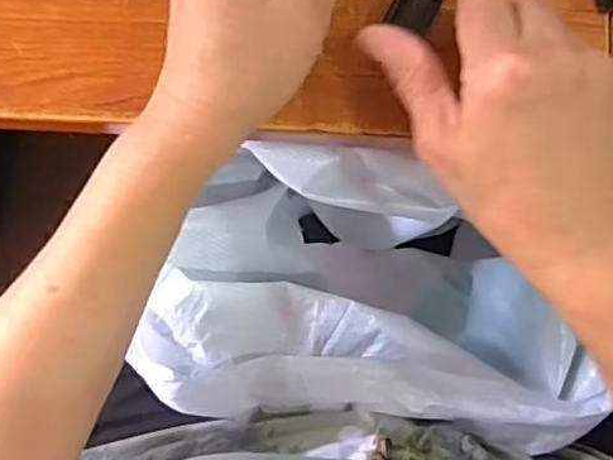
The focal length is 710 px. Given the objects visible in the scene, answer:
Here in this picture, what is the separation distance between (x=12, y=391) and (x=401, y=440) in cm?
19.2

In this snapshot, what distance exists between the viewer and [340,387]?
1.371ft

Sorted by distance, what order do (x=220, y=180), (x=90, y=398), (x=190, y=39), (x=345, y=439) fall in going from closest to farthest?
(x=190, y=39) < (x=90, y=398) < (x=345, y=439) < (x=220, y=180)

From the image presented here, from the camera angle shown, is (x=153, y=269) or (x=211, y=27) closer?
(x=211, y=27)

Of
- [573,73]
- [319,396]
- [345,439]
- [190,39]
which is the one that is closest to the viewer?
[573,73]

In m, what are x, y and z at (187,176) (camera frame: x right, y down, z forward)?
(-0.050, -0.024, 0.311)

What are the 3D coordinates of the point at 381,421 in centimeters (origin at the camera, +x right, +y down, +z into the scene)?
(4.2, 10.4, 39.5)

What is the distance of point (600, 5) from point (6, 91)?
0.990 feet

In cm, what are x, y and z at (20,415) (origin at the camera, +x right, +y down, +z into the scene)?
(-11.8, 7.6, 31.3)

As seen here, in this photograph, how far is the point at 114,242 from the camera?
1.017 feet

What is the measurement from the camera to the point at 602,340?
0.999 ft

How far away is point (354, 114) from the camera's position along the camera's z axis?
0.353 meters

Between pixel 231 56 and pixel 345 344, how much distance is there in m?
0.222

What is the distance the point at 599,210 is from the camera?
29.1 cm

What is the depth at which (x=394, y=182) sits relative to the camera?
0.438 m

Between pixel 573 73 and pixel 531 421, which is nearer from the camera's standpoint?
pixel 573 73

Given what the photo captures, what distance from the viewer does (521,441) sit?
1.442 ft

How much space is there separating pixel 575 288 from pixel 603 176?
0.160 feet

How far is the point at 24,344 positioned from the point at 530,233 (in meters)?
0.216

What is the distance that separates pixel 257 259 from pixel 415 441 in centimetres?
14.9

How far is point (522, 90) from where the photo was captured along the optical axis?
0.266 meters

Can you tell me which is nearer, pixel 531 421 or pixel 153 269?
pixel 153 269

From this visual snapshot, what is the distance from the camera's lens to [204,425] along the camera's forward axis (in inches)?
16.59
